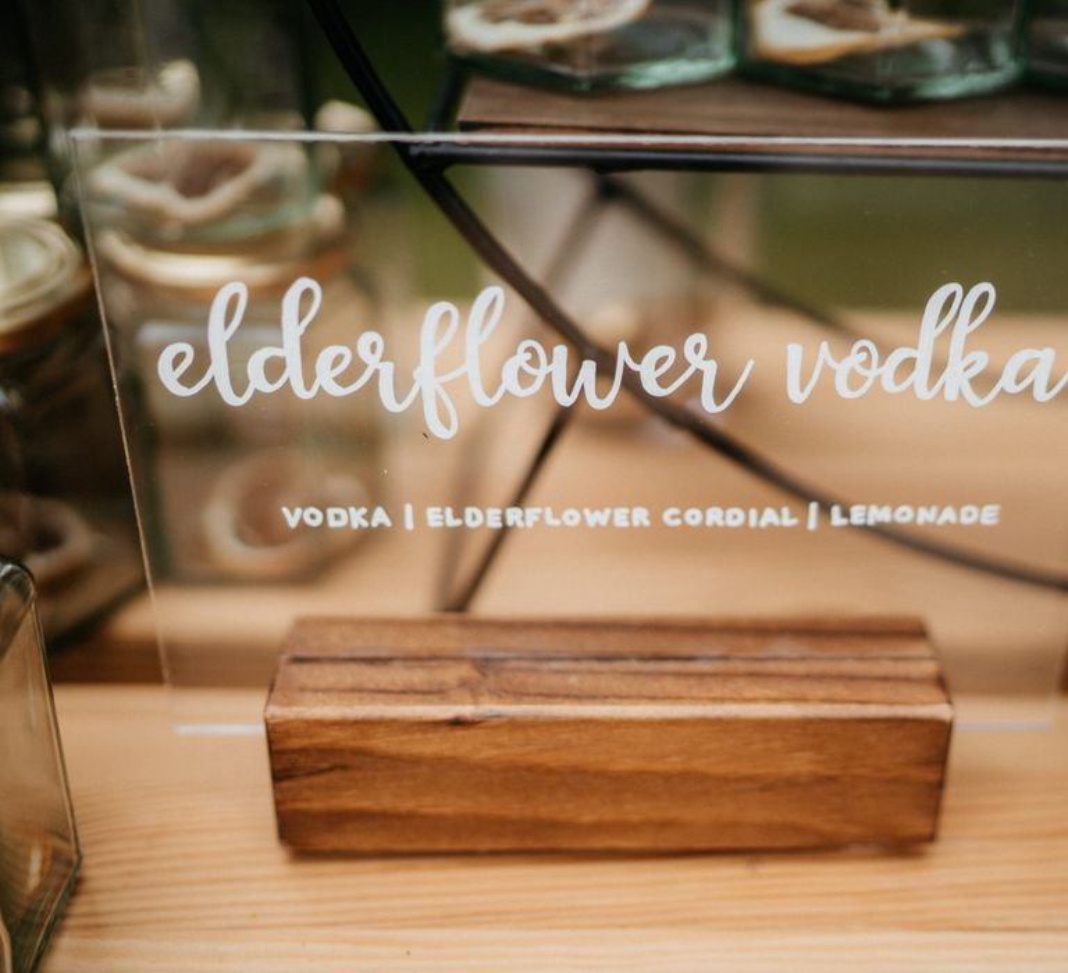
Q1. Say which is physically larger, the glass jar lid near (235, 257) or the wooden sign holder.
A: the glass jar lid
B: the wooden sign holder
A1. B

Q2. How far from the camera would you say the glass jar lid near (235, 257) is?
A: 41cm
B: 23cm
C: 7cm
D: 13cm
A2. A

